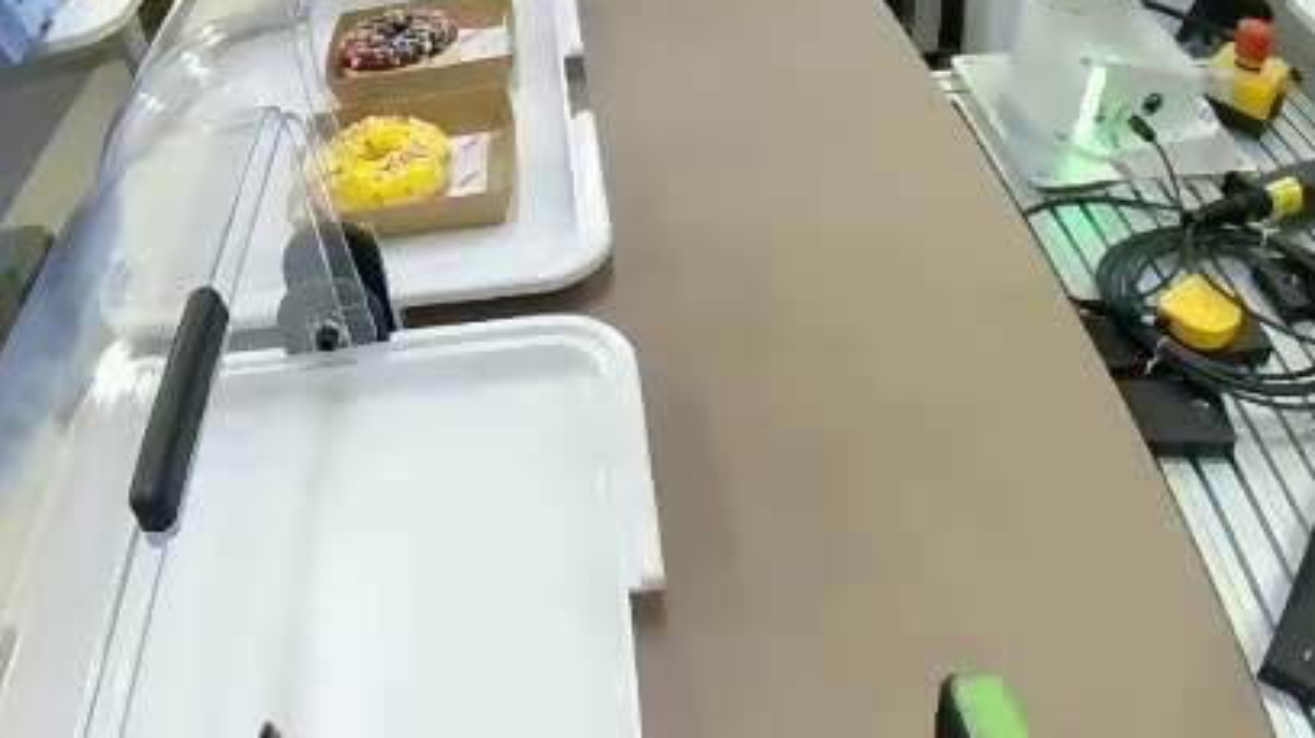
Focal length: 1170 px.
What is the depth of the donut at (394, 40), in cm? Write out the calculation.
Actual size ≈ 8.8 cm
Edge pixels: (343, 47), (458, 31)
Apparent size = √((458 − 343)² + (47 − 31)²) = 116 px
Depth = focal length × actual size / apparent size = 1170 × 8.8 / 116 = 88.8 cm
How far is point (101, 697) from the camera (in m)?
0.27
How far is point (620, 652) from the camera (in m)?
0.46
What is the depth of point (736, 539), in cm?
51.8
